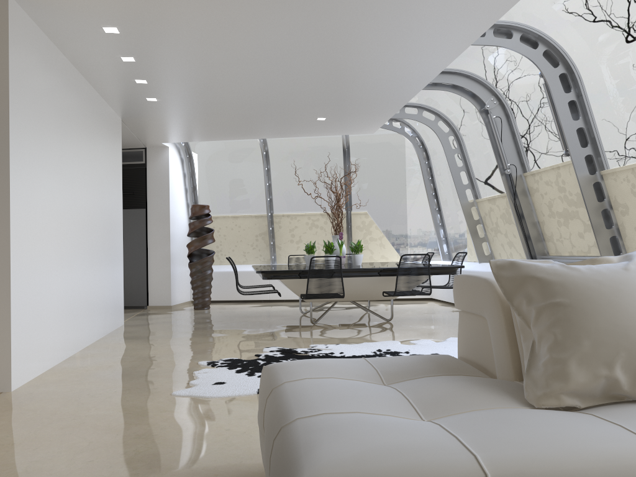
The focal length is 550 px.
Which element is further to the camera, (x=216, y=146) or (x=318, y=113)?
(x=216, y=146)

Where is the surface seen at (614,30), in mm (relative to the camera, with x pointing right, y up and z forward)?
(2678, 1881, 4973)

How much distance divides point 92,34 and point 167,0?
101 centimetres

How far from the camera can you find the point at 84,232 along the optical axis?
19.2 ft

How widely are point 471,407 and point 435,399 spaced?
13 centimetres

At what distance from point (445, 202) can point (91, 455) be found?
844cm

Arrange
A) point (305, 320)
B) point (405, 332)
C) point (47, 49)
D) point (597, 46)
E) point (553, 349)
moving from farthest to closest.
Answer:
point (305, 320) → point (405, 332) → point (597, 46) → point (47, 49) → point (553, 349)

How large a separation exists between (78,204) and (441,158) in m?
6.27

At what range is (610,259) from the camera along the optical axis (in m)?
1.94

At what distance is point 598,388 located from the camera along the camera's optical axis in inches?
65.5

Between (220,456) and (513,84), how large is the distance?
5.80 meters

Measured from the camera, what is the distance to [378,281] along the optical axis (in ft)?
22.4

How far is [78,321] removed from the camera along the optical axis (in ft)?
18.4

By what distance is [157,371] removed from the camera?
180 inches

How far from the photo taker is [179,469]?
8.07 ft

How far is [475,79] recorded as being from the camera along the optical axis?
7118 millimetres

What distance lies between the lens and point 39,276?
455 centimetres

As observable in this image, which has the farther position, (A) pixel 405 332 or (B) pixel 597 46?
(A) pixel 405 332

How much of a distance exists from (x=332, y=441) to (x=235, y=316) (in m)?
7.20

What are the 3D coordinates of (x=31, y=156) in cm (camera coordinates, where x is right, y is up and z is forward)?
(-230, 66, 443)

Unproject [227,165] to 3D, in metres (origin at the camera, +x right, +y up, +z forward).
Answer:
(-1.76, 1.43, 10.76)

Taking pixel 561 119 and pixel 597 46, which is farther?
pixel 561 119

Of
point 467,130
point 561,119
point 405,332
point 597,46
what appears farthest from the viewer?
point 467,130
